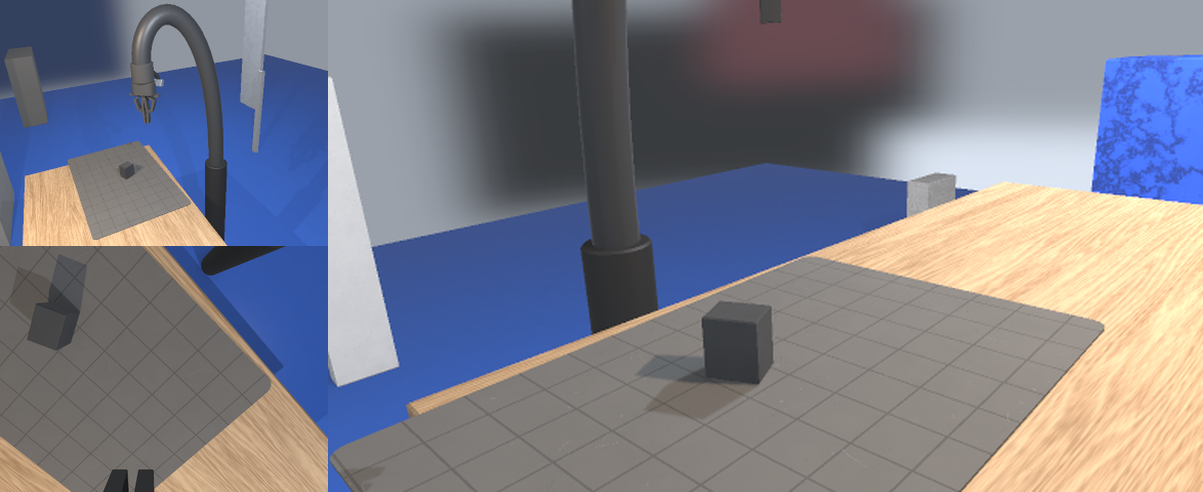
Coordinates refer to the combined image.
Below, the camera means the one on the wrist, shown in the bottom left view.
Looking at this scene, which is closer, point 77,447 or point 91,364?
point 91,364

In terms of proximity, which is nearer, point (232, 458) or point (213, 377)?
point (213, 377)

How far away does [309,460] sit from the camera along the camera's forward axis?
1.378 ft

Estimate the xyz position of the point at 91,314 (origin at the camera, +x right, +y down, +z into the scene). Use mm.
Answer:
(-96, -73, 365)

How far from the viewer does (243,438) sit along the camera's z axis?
0.413m

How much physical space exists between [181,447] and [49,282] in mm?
295

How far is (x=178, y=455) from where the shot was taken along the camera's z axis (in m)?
0.420

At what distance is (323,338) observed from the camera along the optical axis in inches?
50.73

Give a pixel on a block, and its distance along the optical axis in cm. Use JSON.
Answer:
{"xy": [53, 325], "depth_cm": 31.8}

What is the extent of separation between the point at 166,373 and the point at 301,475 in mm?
267

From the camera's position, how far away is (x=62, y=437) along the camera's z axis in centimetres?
41.5

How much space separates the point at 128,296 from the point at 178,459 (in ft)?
0.824

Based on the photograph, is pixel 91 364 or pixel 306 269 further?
pixel 306 269

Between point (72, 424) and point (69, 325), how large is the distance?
6.03 inches

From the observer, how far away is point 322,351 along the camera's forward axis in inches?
51.34

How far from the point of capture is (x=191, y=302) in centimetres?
35.8

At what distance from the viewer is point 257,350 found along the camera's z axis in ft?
4.297

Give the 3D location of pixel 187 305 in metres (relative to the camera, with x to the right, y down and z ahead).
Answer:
(0.031, -0.084, 0.360)
